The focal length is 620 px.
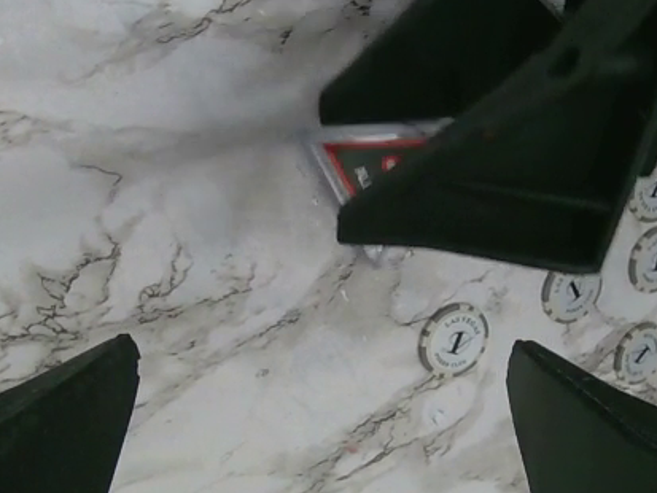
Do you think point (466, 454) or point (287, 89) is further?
point (466, 454)

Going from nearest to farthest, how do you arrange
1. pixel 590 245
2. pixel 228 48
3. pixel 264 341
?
1. pixel 590 245
2. pixel 228 48
3. pixel 264 341

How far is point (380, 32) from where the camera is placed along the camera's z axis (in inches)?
10.25

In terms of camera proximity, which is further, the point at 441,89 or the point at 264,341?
the point at 264,341

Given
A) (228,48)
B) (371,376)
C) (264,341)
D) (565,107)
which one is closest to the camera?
(565,107)

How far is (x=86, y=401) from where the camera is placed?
123 millimetres

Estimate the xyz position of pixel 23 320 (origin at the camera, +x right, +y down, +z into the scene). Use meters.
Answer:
(-0.115, 0.028, 0.236)

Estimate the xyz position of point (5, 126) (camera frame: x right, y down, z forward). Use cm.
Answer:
(-11.1, -4.1, 21.8)

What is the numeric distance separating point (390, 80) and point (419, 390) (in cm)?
15.7

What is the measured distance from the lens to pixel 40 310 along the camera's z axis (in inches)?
9.35

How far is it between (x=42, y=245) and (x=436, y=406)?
20.4 cm

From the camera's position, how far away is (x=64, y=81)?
22.2 cm

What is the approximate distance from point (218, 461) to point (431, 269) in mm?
134

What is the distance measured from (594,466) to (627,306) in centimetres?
29.5

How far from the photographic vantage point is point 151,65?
231 millimetres

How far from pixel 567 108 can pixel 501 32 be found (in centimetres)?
8.7

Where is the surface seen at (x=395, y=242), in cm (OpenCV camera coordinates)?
(2.1, -0.1, 19.4)

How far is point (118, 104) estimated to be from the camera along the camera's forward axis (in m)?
0.230

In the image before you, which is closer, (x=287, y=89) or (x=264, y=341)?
(x=287, y=89)

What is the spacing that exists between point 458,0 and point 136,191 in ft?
0.457

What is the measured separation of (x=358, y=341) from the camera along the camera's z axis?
29.4 centimetres

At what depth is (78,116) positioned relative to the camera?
226 mm

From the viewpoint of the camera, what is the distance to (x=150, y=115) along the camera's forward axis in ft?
0.771
